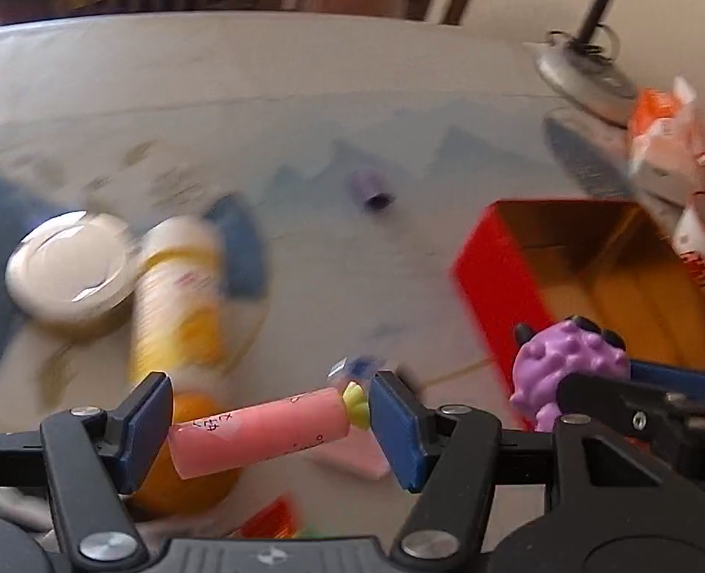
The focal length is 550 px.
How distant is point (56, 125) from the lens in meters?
0.366

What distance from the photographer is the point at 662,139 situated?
0.521 m

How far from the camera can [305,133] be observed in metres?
0.441

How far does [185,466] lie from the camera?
13.8 cm

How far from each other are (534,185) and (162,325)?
0.375m

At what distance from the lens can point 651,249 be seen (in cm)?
40.8

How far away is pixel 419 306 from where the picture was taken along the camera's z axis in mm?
356

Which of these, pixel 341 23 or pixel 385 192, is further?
pixel 341 23

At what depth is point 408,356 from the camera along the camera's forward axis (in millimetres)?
328

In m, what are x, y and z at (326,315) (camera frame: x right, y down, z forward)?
(-0.015, 0.017, 0.330)

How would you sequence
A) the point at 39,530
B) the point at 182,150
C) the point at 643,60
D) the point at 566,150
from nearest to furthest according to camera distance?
the point at 39,530
the point at 182,150
the point at 566,150
the point at 643,60

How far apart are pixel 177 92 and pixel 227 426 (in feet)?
1.210

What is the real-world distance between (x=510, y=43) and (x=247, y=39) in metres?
0.411

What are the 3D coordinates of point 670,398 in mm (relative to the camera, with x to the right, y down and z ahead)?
(98, 35, 145)

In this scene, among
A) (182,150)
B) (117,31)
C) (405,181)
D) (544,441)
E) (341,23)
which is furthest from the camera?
(341,23)

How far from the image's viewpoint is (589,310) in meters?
0.408

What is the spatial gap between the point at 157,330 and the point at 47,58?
13.54 inches

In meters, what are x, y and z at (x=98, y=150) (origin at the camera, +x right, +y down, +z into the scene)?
(-0.184, -0.099, 0.361)

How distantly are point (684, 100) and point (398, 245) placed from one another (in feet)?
1.421

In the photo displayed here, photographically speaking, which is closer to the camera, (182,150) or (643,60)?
(182,150)

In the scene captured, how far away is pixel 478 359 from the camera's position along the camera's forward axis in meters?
0.342

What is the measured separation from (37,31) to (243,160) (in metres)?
0.284
